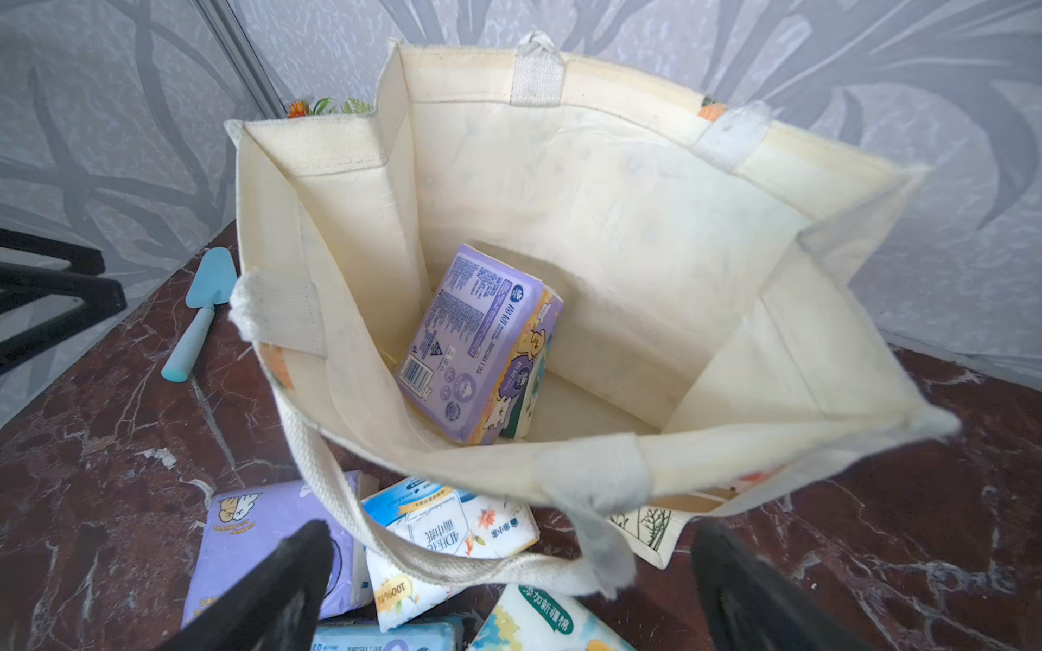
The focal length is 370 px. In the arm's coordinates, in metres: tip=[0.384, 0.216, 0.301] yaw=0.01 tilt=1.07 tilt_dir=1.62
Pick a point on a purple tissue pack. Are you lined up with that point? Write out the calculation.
Purple tissue pack: pixel (479, 343)
Where the gripper would land if lowered vertically: (532, 580)
Error right in the picture ≈ -0.038 m
Error up in the picture ≈ 0.146 m
Picture right, in the arm's axes = (cos(yaw), sin(yaw)) = (cos(0.01), sin(0.01)) = (1.000, 0.010)
Picture up, in the arm's axes = (-sin(yaw), cos(yaw)) = (-0.010, 1.000)
Move = error right * picture right + error up * picture up = -0.038 * (1.000, 0.010) + 0.146 * (-0.010, 1.000) = (-0.039, 0.146) m
Goal = tip + move = (0.384, 0.216) + (-0.039, 0.146) = (0.345, 0.362) m
Length of the move = sqrt((-0.039)^2 + 0.146^2) = 0.151 m
Lined up (within 0.02 m)? 0.151 >= 0.02, so no
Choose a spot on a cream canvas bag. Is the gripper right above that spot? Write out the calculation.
Cream canvas bag: pixel (620, 196)
Where the gripper would land if lowered vertically: (532, 580)
Error right in the picture ≈ 0.080 m
Error up in the picture ≈ 0.237 m
Picture right, in the arm's axes = (cos(yaw), sin(yaw)) = (cos(0.01), sin(0.01)) = (1.000, 0.010)
Picture up, in the arm's axes = (-sin(yaw), cos(yaw)) = (-0.010, 1.000)
Move = error right * picture right + error up * picture up = 0.080 * (1.000, 0.010) + 0.237 * (-0.010, 1.000) = (0.078, 0.238) m
Goal = tip + move = (0.384, 0.216) + (0.078, 0.238) = (0.462, 0.454) m
Length of the move = sqrt(0.078^2 + 0.238^2) = 0.250 m
Lined up (within 0.02 m)? 0.250 >= 0.02, so no
